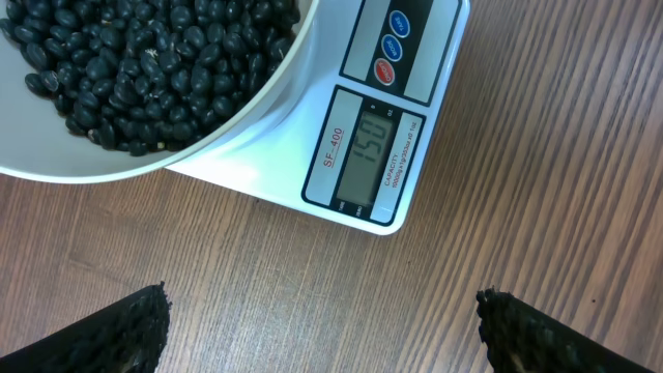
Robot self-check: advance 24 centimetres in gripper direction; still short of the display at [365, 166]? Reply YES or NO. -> NO
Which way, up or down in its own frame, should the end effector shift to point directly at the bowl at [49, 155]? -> up
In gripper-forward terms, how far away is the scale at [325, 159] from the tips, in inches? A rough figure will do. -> 4 inches
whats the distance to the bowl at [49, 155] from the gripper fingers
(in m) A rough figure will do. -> 0.12 metres
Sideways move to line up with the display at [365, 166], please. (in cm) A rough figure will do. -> 2 centimetres right
